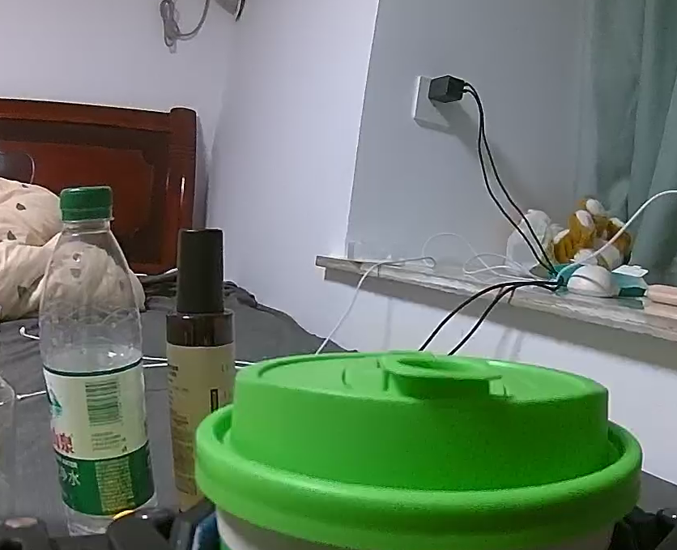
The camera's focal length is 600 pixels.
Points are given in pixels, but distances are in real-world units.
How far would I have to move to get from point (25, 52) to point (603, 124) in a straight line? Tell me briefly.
Best guess: 182.4 cm.

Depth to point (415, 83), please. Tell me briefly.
Roughly 111.3 cm.

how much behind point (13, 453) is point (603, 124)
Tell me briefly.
93.8 cm behind.

